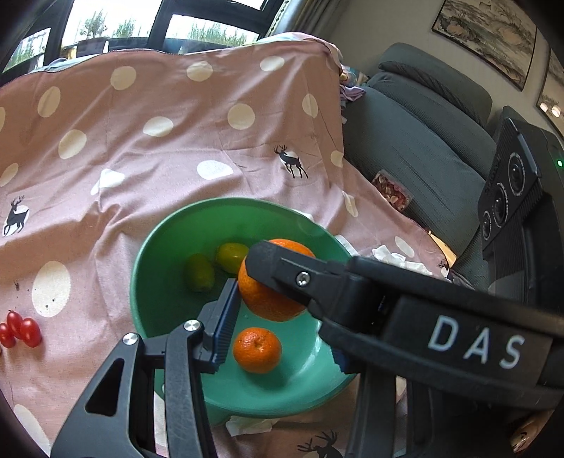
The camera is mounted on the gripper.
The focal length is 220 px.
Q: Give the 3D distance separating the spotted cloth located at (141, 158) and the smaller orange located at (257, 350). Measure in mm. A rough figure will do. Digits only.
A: 360
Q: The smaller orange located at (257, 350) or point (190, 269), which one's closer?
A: smaller orange located at (257, 350)
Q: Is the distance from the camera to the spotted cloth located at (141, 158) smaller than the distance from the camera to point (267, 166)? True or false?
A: True.
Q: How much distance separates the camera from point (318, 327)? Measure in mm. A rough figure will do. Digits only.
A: 218
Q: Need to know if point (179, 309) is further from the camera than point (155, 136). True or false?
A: False.
